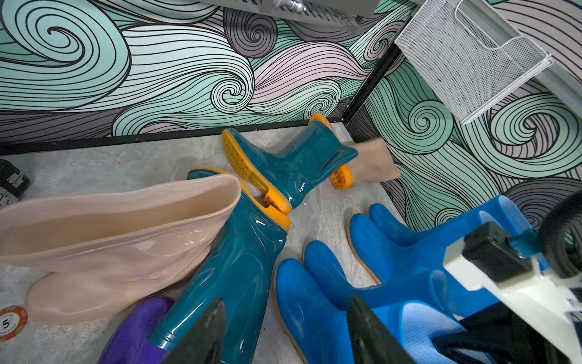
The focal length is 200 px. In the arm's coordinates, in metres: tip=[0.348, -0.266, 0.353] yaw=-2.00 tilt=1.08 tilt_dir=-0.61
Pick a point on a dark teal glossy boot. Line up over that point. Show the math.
Dark teal glossy boot: pixel (233, 274)
Where the gripper would land: (224, 321)
Offset right in the image ≈ -0.001 m
Offset up in the image ≈ 0.062 m
Image right, in the arm's axes = (cos(yaw), sin(yaw)) = (cos(-2.00), sin(-2.00)) = (-0.416, -0.909)
Image up, in the arm's axes = (-sin(yaw), cos(yaw)) = (0.909, -0.416)
Move = offset right × image right + offset up × image up = -0.001 × (-0.416, -0.909) + 0.062 × (0.909, -0.416) = (0.057, -0.025) m
Target = tip + move = (0.348, -0.266) + (0.057, -0.025) = (0.405, -0.291) m
Distance to move = √(0.057² + (-0.025)²) = 0.062 m
Lined up before moving (within 0.02 m)? 0.062 ≥ 0.02, so no
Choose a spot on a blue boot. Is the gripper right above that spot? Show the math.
Blue boot: pixel (288, 173)
Where the gripper would land: (224, 321)
Offset right in the image ≈ 0.097 m
Offset up in the image ≈ 0.282 m
Image right, in the arm's axes = (cos(yaw), sin(yaw)) = (cos(-2.00), sin(-2.00)) = (-0.416, -0.909)
Image up, in the arm's axes = (-sin(yaw), cos(yaw)) = (0.909, -0.416)
Move = offset right × image right + offset up × image up = 0.097 × (-0.416, -0.909) + 0.282 × (0.909, -0.416) = (0.216, -0.205) m
Target = tip + move = (0.348, -0.266) + (0.216, -0.205) = (0.564, -0.471) m
Distance to move = √(0.216² + (-0.205)²) = 0.298 m
Lined up (within 0.02 m)? 0.298 ≥ 0.02, so no
